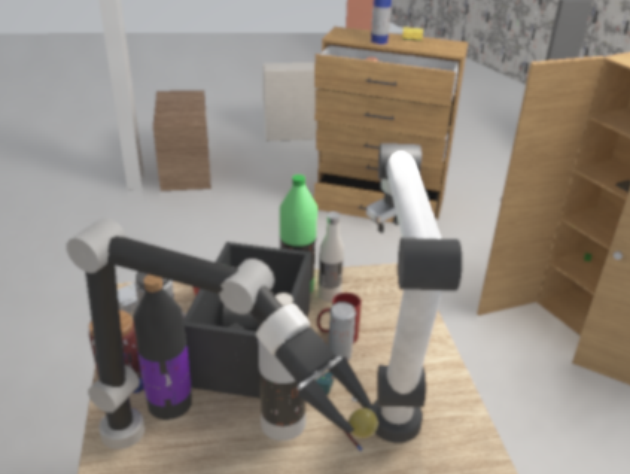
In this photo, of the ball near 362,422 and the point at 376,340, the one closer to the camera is the ball near 362,422.
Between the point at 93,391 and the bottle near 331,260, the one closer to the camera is the point at 93,391.
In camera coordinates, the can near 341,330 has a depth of 1.37 meters.
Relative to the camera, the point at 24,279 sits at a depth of 2.66 meters.
